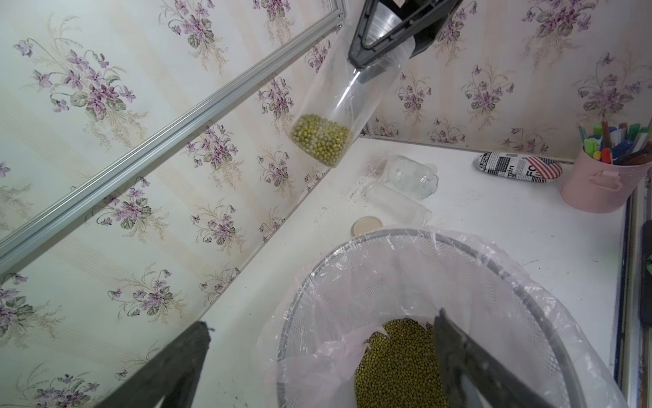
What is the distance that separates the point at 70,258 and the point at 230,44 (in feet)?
1.741

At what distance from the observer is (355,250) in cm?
27.0

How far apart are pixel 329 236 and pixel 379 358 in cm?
31.7

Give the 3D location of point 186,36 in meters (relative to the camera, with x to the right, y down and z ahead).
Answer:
(-0.288, -0.326, 0.485)

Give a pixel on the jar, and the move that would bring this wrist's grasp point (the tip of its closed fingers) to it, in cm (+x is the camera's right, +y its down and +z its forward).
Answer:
(339, 105), offset (1.6, -13.3, 11.5)

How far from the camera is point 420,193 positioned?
0.633m

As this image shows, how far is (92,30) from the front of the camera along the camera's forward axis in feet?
1.276

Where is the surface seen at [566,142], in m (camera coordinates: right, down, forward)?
(0.655, -0.146, 0.612)

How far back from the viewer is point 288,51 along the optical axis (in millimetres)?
644

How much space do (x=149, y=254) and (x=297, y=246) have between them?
35.2 centimetres

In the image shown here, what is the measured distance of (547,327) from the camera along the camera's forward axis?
0.562 ft

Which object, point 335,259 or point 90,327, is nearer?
point 335,259

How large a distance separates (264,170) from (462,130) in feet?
2.155

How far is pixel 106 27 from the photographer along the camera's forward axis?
0.400 m

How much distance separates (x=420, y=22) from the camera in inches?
6.73

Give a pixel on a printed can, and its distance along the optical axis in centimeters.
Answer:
(518, 168), 55.9 centimeters

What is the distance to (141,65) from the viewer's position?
1.456 ft

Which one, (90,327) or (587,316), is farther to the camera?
(90,327)

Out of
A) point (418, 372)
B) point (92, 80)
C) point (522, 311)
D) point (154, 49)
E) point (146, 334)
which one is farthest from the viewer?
point (146, 334)
